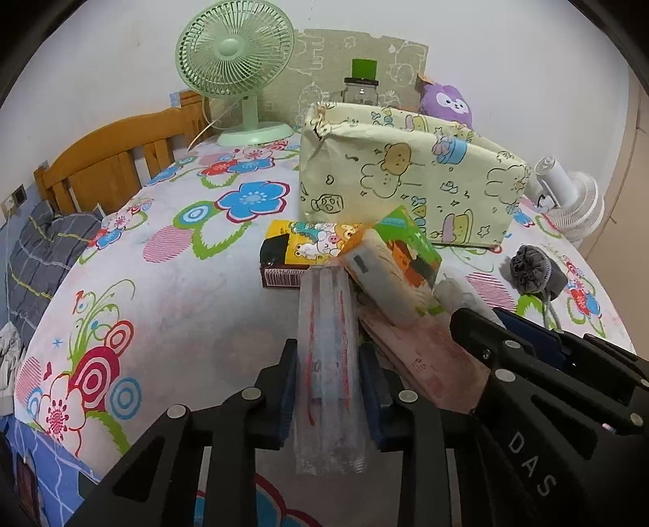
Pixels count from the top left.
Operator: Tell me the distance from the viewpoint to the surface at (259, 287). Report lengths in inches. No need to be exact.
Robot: 7
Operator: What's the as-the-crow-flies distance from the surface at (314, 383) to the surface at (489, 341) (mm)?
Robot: 74
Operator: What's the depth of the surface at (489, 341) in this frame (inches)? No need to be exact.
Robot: 3
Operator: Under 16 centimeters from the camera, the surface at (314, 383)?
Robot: yes
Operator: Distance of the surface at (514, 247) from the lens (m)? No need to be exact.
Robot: 0.22
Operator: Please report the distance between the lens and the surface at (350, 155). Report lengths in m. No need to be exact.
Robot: 0.15
